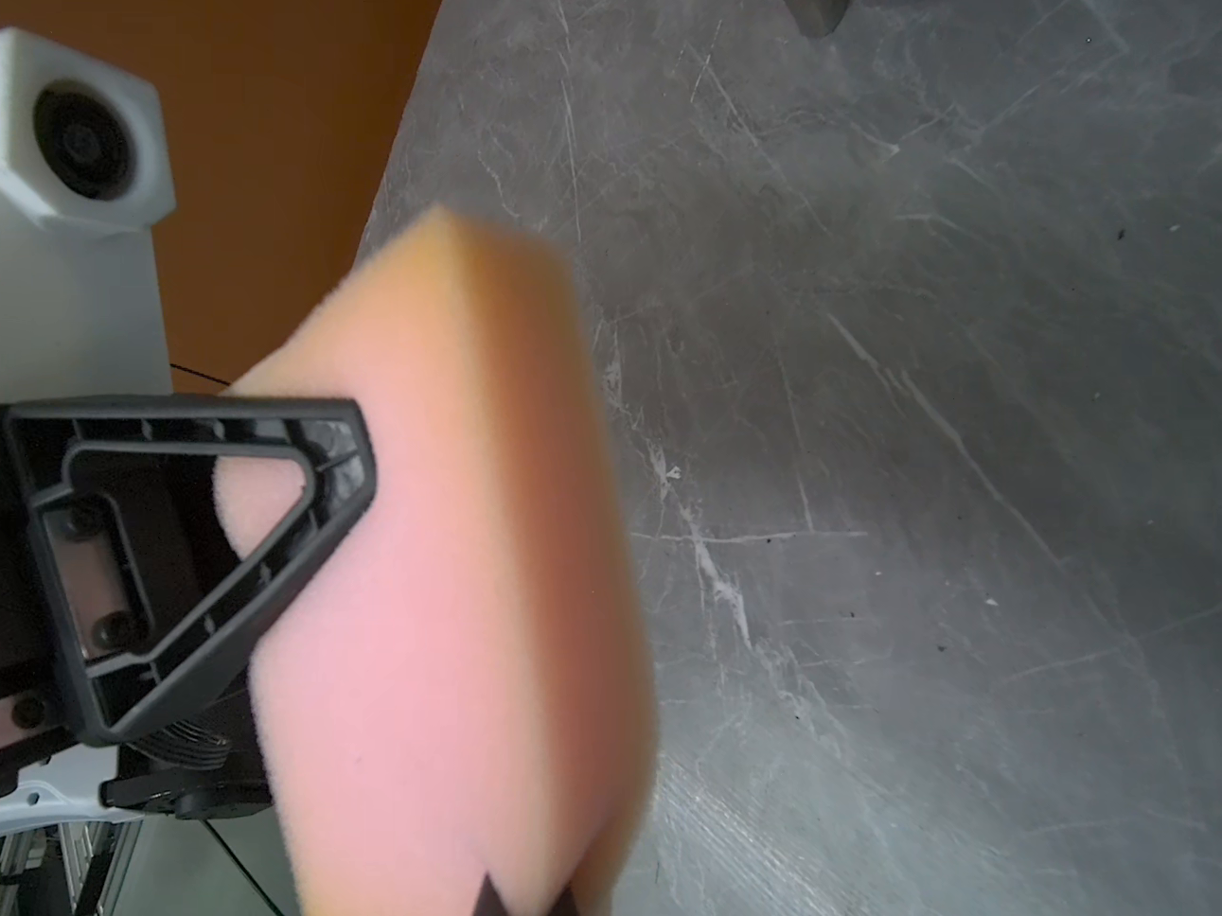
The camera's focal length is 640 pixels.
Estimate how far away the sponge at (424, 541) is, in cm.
8.7
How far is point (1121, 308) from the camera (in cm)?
20.6
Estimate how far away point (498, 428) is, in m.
0.09
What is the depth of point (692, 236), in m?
0.33
